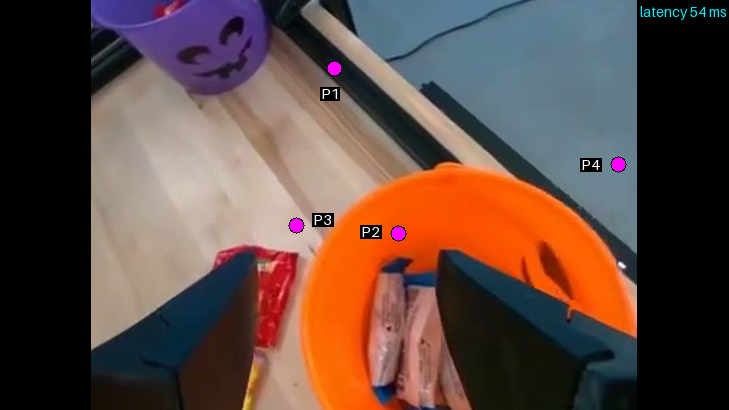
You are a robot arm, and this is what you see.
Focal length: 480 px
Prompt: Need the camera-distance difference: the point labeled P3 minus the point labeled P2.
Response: approx. 9.6 centimeters

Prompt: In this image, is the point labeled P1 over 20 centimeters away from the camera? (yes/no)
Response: yes

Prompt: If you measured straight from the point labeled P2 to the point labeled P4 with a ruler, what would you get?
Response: approx. 112.9 centimeters

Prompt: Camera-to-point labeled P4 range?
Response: approx. 123.7 centimeters

